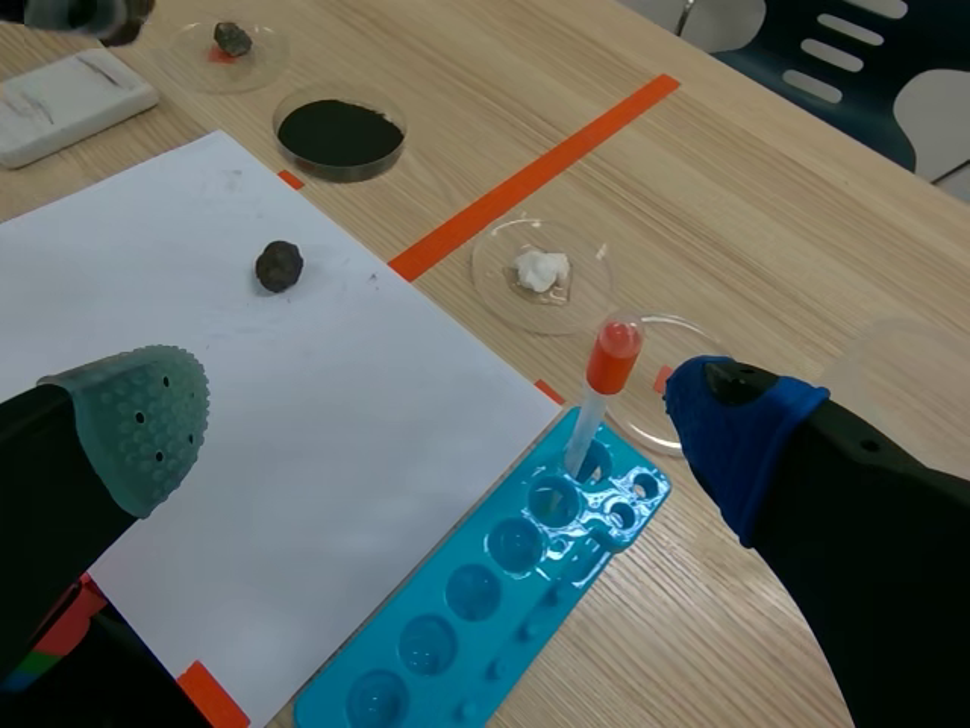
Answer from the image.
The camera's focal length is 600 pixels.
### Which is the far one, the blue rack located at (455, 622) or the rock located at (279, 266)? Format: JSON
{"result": "rock"}

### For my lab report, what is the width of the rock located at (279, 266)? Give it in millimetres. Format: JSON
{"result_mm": 25}

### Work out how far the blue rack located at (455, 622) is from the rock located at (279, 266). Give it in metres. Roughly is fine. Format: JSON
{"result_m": 0.21}

